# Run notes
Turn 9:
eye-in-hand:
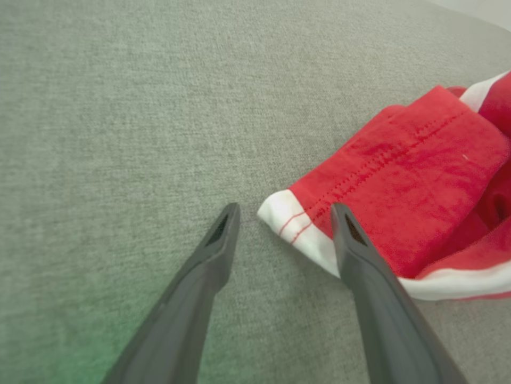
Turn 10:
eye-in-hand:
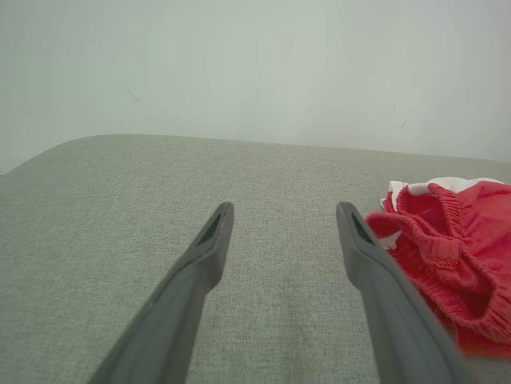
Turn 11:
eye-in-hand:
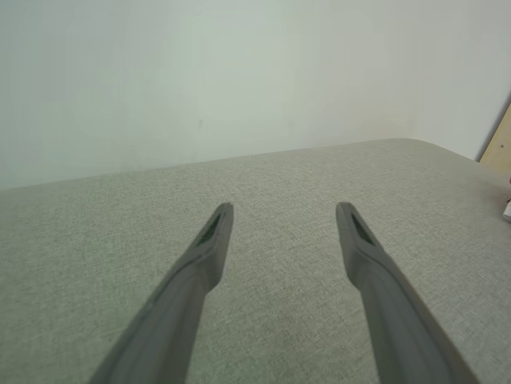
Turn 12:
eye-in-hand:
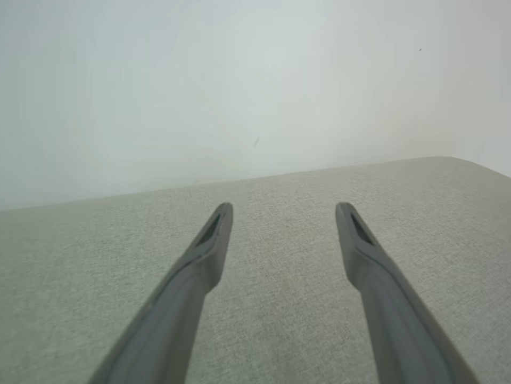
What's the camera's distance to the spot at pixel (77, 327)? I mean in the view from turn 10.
Approx. 158 mm.
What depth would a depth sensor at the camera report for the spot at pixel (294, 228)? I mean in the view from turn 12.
Approx. 252 mm.
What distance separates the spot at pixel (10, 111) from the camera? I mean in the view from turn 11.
Approx. 324 mm.
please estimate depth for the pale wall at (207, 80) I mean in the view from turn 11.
Approx. 406 mm.
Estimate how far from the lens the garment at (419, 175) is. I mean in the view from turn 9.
Approx. 114 mm.
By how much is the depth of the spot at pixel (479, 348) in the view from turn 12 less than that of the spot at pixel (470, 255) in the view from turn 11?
40 mm.
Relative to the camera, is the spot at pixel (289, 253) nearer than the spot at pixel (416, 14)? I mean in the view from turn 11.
Yes.
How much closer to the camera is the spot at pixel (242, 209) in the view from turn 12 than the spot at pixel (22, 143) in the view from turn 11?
63 mm.
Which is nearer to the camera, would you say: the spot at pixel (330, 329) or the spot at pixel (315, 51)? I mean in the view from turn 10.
The spot at pixel (330, 329).
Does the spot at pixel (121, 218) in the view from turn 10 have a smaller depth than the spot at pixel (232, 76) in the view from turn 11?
Yes.
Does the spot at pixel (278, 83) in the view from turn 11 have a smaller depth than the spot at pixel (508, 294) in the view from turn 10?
No.
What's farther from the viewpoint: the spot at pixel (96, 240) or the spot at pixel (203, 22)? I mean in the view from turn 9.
The spot at pixel (203, 22).
